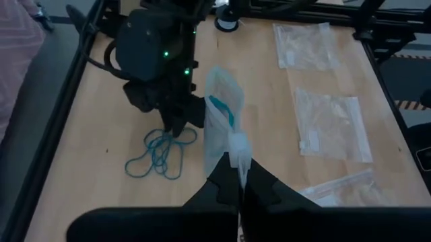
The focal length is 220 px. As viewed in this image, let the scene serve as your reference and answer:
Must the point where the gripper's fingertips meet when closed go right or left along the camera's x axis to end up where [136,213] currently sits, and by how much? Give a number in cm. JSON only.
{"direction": "left", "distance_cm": 2.3}

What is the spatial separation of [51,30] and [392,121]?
6.149ft

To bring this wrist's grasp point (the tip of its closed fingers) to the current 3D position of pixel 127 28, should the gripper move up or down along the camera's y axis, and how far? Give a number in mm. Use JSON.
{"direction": "up", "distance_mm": 125}

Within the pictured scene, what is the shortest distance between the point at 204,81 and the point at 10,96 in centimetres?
110.5

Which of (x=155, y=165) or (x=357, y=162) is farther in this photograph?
(x=357, y=162)

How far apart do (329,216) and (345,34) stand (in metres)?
0.75

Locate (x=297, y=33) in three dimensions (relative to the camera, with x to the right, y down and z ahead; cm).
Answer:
(22.5, -25.1, 60.9)

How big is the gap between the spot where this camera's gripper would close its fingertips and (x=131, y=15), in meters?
0.21

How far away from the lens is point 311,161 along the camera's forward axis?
1.423 ft

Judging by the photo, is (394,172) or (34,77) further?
(34,77)

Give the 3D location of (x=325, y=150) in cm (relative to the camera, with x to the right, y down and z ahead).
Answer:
(22.3, 5.8, 44.8)

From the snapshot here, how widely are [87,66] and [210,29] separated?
0.31 metres

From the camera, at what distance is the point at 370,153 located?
0.46 metres

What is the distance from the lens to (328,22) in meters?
0.63

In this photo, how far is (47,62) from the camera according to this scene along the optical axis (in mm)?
1297

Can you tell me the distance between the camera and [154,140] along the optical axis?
1.365ft

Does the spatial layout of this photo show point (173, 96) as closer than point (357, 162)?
Yes

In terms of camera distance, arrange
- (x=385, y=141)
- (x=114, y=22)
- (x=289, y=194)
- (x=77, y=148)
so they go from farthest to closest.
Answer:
(x=114, y=22) → (x=385, y=141) → (x=77, y=148) → (x=289, y=194)

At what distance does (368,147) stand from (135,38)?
493 mm

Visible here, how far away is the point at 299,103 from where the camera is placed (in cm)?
49.8

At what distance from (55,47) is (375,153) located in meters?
1.73

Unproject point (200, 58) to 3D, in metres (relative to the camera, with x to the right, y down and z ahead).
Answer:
(-0.041, -0.157, 0.530)

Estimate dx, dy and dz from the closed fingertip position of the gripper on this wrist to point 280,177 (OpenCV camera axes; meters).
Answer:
(0.110, 0.085, 0.303)

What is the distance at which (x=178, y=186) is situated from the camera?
387 mm

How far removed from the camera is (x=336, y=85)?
1.757ft

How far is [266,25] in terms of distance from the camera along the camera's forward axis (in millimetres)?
615

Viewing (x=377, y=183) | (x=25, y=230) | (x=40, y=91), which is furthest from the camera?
(x=40, y=91)
